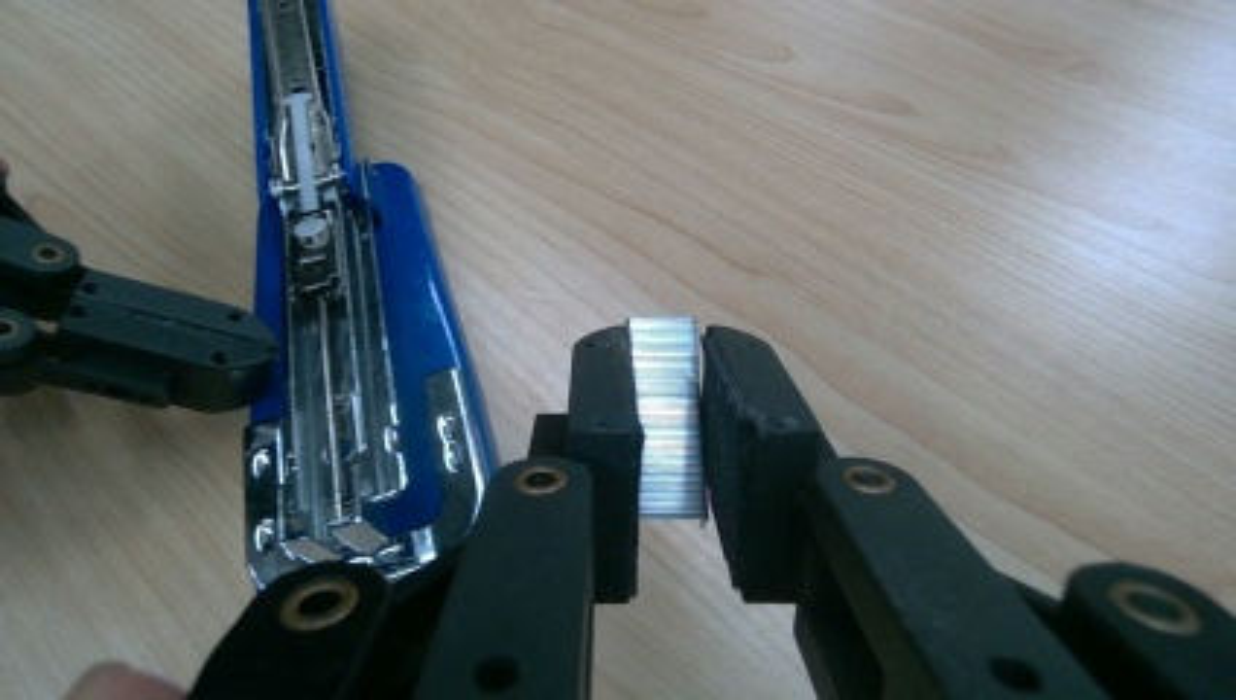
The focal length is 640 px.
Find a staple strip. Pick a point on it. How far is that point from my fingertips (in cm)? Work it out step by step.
Where the fingertips would meet: at (666, 386), depth ≈ 11.2 cm
Staple strip: at (669, 424), depth ≈ 9.3 cm
Ahead = object depth − fingertip depth = 9.3 − 11.2 = -1.9 cm
Right of the fingertips ≈ -0.1 cm
Down from the fingertips ≈ 0.4 cm
Total distance = √(ahead² + right² + down²) = √((-1.9)² + (-0.1)² + 0.4²) = 1.9 cm
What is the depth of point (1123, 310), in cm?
17.9
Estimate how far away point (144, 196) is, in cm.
21.3
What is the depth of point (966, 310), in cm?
18.0
